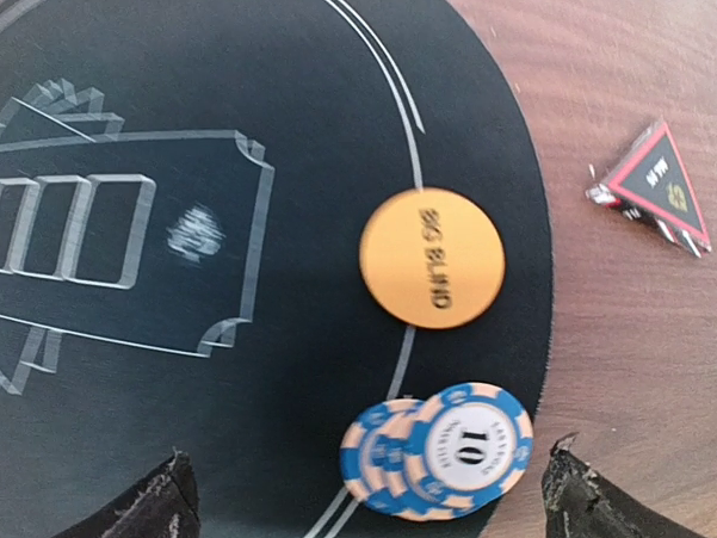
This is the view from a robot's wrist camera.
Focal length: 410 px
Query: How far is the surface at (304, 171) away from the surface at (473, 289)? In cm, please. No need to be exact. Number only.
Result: 7
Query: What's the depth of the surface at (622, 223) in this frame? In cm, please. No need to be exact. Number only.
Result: 14
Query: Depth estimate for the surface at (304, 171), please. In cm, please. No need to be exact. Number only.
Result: 15
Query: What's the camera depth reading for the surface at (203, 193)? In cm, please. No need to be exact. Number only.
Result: 14
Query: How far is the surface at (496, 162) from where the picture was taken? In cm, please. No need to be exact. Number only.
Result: 15
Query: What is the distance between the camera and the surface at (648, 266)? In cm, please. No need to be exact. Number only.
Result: 14
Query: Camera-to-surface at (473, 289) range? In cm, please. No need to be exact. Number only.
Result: 13
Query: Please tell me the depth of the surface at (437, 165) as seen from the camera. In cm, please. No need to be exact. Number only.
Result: 15
